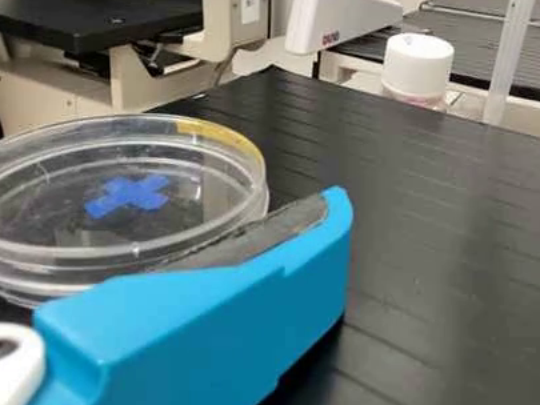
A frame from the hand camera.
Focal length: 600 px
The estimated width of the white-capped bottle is 4 cm.
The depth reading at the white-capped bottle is 35 cm.
